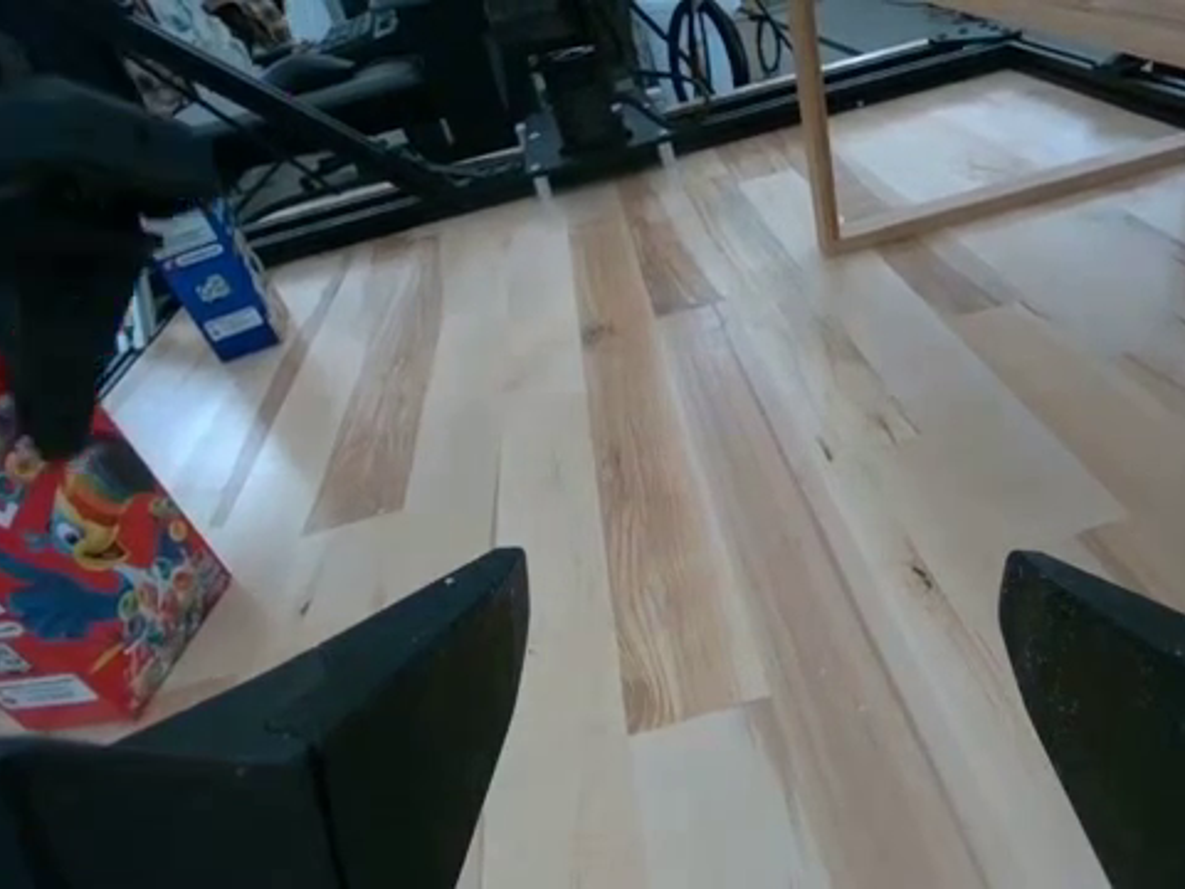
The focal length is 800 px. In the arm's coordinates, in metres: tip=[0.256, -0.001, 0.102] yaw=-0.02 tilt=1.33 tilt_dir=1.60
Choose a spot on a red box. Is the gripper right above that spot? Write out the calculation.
Red box: at (62, 579)
Going straight down, the gripper lands: below the image
Offset right in the image: about -0.239 m
Offset up in the image: about 0.113 m
Image right, in the arm's axes = (cos(yaw), sin(yaw)) = (cos(-0.02), sin(-0.02)) = (1.000, -0.020)
Image up, in the arm's axes = (-sin(yaw), cos(yaw)) = (0.020, 1.000)
Move = offset right * image right + offset up * image up = -0.239 * (1.000, -0.020) + 0.113 * (0.020, 1.000) = (-0.237, 0.118) m
Goal = tip + move = (0.256, -0.001) + (-0.237, 0.118) = (0.019, 0.117) m
Distance to move = sqrt((-0.237)^2 + 0.118^2) = 0.265 m
Lined up (within 0.02 m)? 0.265 >= 0.02, so no
